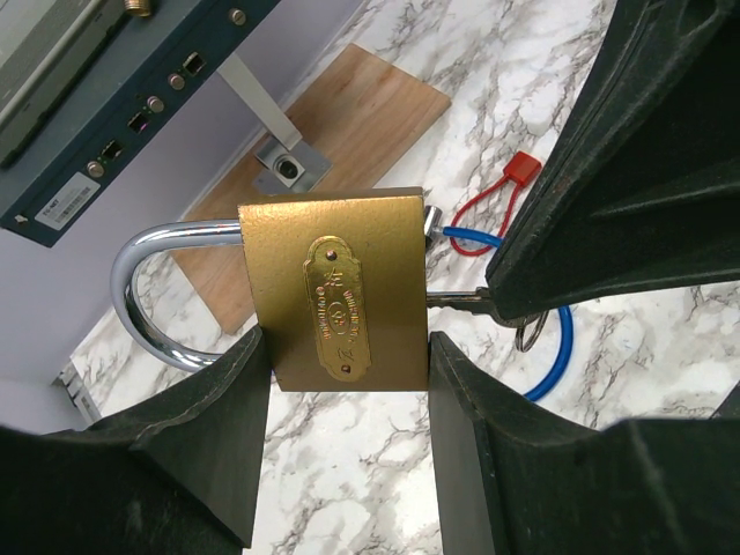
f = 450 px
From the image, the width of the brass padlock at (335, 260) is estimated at 5 cm.
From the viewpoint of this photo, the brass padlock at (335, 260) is 12 cm away.
